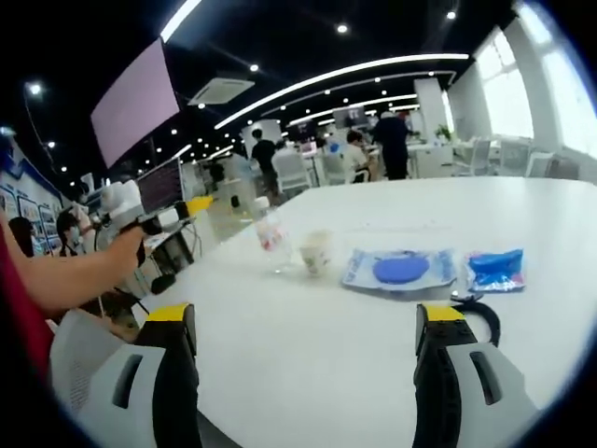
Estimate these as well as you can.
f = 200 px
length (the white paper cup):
9 cm
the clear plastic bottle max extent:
17 cm
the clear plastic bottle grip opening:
6 cm
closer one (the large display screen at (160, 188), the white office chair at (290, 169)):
the large display screen
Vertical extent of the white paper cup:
8 cm
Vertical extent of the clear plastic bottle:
16 cm
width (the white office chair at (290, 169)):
45 cm
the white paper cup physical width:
6 cm
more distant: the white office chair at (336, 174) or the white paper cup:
the white office chair
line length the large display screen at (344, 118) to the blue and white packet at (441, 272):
332 cm
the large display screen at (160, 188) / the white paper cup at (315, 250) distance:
69 cm
